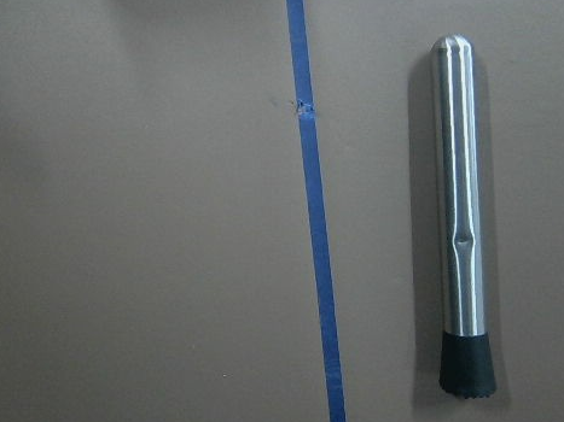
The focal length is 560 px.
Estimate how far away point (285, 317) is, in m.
0.346
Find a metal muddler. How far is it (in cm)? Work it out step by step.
Position in the image: (467, 375)
Opposite edges: (444, 38), (468, 396)
Span in pixels = √((468 - 444)² + (396 - 38)²) = 359 px
Actual span ≈ 20.6 cm
Depth = focal length · actual span / span in pixels = 560 · 20.6 / 359 = 32.1 cm
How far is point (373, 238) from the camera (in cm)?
34.2
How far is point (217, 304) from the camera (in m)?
0.345
